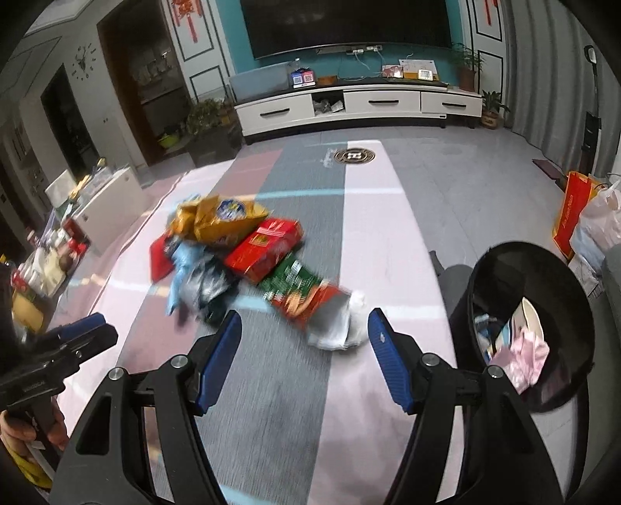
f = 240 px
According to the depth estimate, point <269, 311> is 25 centimetres from the camera.
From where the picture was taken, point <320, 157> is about 47 centimetres away.
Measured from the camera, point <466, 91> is 136 centimetres away.
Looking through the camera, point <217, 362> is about 8 centimetres away.
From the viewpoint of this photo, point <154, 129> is 249 centimetres away.
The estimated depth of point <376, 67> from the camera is 149 centimetres.
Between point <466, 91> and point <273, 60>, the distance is 168 centimetres.
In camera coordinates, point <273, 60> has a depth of 151 centimetres.
